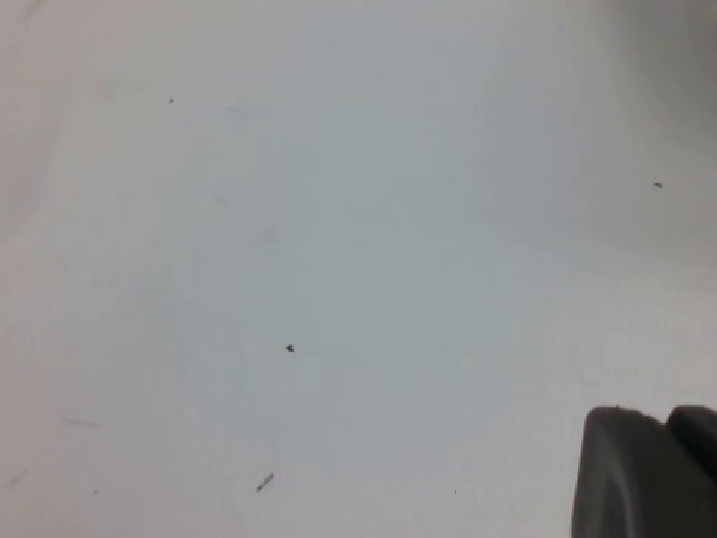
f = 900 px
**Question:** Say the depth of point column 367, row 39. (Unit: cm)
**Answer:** Approx. 44.1 cm

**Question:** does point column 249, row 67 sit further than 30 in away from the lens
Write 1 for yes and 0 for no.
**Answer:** 0

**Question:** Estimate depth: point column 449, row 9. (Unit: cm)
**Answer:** Approx. 46.8 cm

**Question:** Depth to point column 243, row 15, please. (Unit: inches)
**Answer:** Approx. 17.9 in

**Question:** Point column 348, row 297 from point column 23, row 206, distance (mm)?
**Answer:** Approx. 128 mm

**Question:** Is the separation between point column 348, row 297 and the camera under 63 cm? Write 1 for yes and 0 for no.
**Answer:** 1

